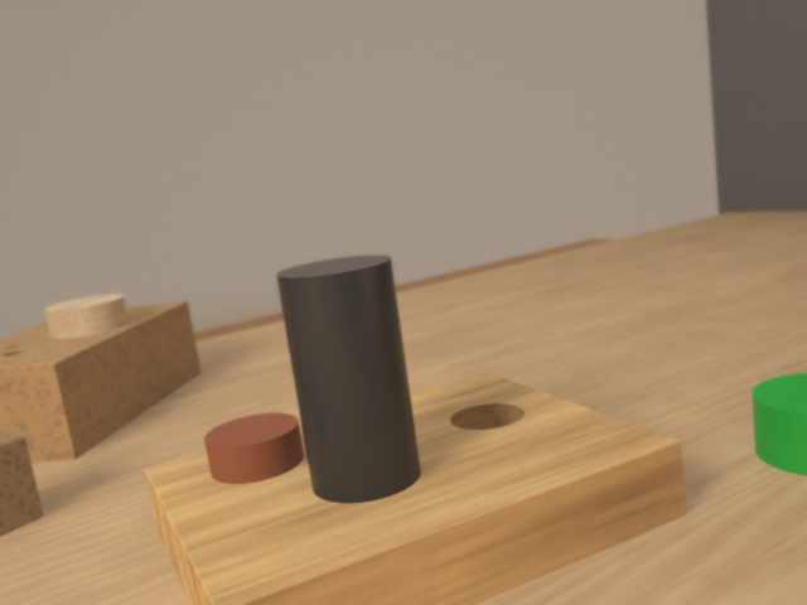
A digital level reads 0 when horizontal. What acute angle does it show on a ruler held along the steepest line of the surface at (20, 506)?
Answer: 90 degrees
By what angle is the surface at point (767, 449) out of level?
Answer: 90 degrees
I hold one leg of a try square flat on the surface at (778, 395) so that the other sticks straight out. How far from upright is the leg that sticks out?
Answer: 0 degrees
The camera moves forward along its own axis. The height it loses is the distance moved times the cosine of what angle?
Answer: 79 degrees
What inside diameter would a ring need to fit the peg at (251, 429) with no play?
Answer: 3 centimeters
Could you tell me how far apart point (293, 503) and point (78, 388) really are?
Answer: 19 centimeters
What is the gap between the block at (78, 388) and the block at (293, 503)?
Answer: 11 centimeters
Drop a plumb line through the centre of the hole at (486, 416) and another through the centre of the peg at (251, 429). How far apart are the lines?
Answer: 8 centimeters
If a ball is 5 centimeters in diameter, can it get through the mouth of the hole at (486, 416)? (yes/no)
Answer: no
